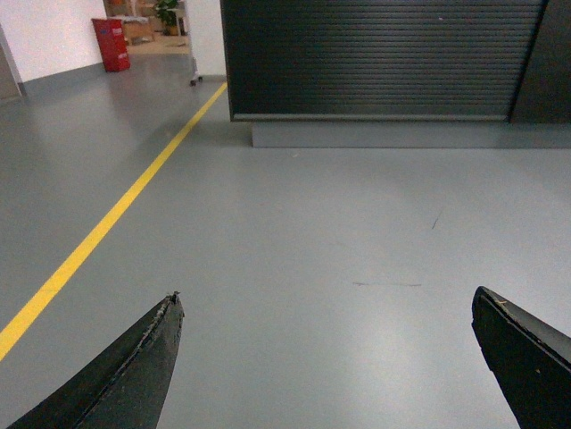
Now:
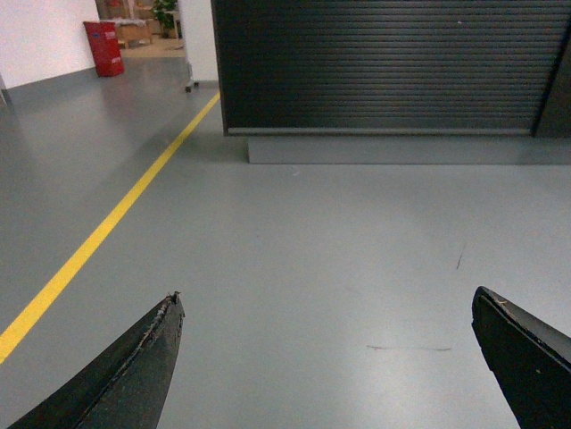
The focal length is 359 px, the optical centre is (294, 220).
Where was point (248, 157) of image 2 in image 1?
[252, 142]
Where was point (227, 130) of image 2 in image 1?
[234, 116]
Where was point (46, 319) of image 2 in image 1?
[87, 267]
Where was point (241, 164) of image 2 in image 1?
[245, 149]
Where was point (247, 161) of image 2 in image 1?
[251, 145]
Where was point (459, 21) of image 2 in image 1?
[440, 18]
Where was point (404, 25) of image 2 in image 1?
[392, 21]
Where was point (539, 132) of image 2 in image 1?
[514, 118]
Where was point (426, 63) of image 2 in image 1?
[412, 56]
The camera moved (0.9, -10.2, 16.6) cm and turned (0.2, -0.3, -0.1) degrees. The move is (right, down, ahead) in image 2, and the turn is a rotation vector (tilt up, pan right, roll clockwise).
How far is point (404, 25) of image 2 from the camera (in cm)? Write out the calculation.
In image 1: (392, 21)
Lens distortion: small
Without the rotation = (392, 21) rotated by (-0.2, 0.3, 0.1) degrees = (394, 23)
Parallax in x = 394 - 404 = -10 px
Pixels from centre = 394 - 294 = 100 px
Depth = (focal length * move right - pixels from centre * move ahead) / parallax = (359 * 0.9 - 100 * 16.6) / (-10) = (323.1 - 1660) / (-10) = -1336.9 / (-10) = 133.7 cm
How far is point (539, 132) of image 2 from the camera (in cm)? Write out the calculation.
In image 1: (514, 118)
Lens distortion: small
Without the rotation = (514, 118) rotated by (-0.2, 0.3, 0.1) degrees = (517, 119)
Parallax in x = 517 - 539 = -22 px
Pixels from centre = 517 - 294 = 223 px
Depth = (focal length * move right - pixels from centre * move ahead) / parallax = (359 * 0.9 - 223 * 16.6) / (-22) = (323.1 - 3701.8) / (-22) = -3378.7 / (-22) = 153.6 cm
